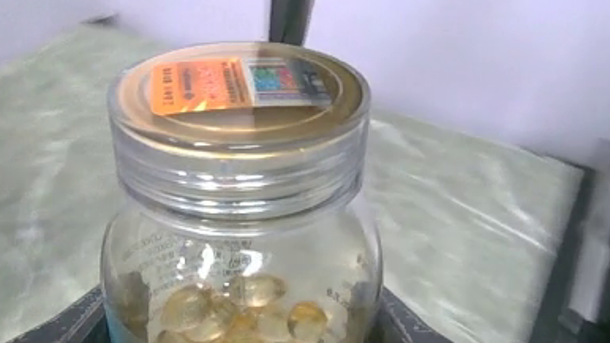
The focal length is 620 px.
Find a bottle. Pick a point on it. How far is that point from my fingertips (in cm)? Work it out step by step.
Where the fingertips would meet: pixel (253, 291), depth: about 14.9 cm
Bottle: pixel (242, 252), depth: about 9.0 cm
Forward = object depth - fingertip depth = 9.0 - 14.9 = -5.9 cm
Right of the fingertips: about 0.1 cm
Down from the fingertips: about -1.3 cm
Total distance = sqrt(forward^2 + right^2 + down^2) = sqrt((-5.9)^2 + 0.1^2 + (-1.3)^2) = 6.0 cm
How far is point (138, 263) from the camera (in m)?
0.10
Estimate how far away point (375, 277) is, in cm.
10.8
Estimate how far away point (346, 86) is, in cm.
9.1
